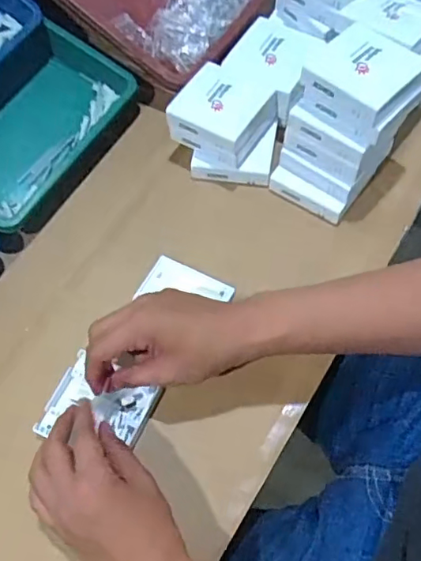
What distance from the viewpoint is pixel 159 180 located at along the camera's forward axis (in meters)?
0.641

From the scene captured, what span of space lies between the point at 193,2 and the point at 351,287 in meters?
0.457

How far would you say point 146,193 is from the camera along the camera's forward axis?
63.7cm

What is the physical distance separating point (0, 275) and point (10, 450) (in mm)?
193

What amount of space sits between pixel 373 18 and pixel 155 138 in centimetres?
25.7

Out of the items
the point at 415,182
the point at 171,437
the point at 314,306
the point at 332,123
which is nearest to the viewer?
the point at 314,306

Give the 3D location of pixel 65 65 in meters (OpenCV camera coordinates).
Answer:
(-0.167, -0.243, 0.670)

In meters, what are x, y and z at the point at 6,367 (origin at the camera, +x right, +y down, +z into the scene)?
(-0.221, 0.097, 0.600)

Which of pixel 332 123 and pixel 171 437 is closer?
pixel 171 437

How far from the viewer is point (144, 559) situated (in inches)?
14.91

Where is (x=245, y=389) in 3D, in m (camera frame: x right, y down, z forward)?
(0.033, 0.105, 0.515)

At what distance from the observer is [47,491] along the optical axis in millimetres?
415

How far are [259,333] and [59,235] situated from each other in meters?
0.278

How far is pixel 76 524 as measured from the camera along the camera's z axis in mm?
396

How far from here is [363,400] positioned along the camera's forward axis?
51.8 cm

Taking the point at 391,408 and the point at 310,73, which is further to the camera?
the point at 310,73

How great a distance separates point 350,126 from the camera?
0.530 m

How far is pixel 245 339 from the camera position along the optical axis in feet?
1.450

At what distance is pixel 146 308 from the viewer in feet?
1.445

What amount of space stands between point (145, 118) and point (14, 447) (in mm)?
399

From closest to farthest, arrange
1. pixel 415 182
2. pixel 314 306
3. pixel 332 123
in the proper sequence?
pixel 314 306, pixel 332 123, pixel 415 182

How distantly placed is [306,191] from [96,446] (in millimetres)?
337

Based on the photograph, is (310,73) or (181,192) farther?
(181,192)
